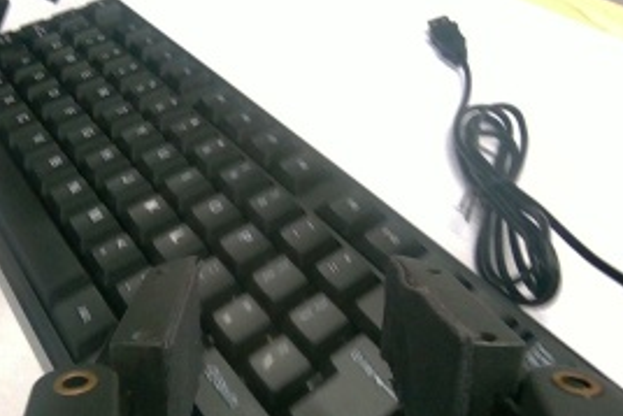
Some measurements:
Give me the range from the camera to the keys. Roughly is fine. Don't use digits. -> Sixteen centimetres.
